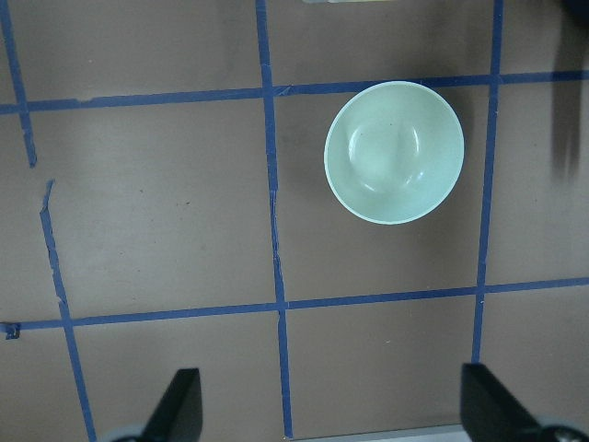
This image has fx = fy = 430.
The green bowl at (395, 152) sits 33.7 cm from the gripper's fingertips.
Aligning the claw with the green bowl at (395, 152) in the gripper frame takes 9.2 cm right and 9.7 cm up.
